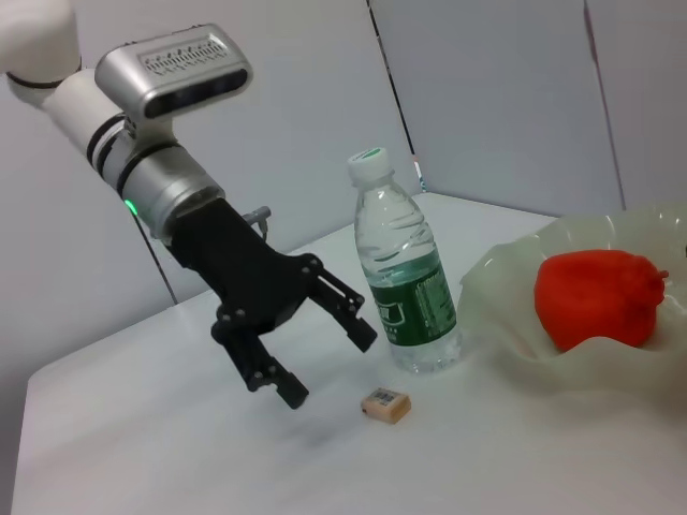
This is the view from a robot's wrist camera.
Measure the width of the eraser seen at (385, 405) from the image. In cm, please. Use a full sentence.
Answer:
The true width of the eraser seen at (385, 405) is 2.4 cm.
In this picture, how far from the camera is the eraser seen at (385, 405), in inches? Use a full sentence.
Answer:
In this image, the depth of the eraser seen at (385, 405) is roughly 18.6 in.
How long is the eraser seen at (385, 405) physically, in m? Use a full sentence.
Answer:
Physically, the eraser seen at (385, 405) is about 0.035 m in length.
